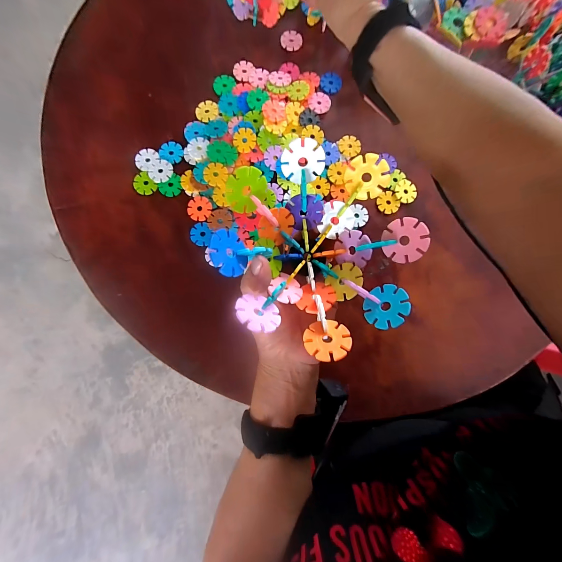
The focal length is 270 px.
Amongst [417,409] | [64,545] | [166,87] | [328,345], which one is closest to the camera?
[328,345]

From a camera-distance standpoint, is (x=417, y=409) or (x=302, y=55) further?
(x=302, y=55)

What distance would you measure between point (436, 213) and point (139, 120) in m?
0.424

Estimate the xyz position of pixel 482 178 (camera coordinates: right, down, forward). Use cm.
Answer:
(14.7, -7.5, 19.5)

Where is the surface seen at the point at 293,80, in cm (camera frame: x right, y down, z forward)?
(1.8, -28.5, 38.1)

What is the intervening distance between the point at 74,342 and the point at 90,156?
0.698 meters

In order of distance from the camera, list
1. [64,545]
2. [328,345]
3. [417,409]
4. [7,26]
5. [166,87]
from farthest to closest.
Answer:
[7,26] → [64,545] → [166,87] → [417,409] → [328,345]

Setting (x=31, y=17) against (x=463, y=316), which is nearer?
(x=463, y=316)

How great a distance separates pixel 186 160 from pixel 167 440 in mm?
805

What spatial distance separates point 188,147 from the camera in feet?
1.181

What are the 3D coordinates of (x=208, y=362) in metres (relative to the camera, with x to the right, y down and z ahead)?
(-0.089, 0.099, 0.327)

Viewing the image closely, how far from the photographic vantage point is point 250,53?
1.278 ft

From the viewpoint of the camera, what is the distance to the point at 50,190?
348 mm

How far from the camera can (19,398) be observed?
794 mm

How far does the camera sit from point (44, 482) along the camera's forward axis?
762 millimetres

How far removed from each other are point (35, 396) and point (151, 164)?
862mm

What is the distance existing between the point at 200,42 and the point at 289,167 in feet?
1.156

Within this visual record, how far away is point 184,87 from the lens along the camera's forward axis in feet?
1.242

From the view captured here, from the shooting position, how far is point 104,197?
1.140 feet

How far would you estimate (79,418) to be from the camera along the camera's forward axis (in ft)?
2.608

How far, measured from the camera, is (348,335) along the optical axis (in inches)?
7.28

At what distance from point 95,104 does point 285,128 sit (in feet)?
0.856

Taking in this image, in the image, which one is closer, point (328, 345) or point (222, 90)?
point (328, 345)
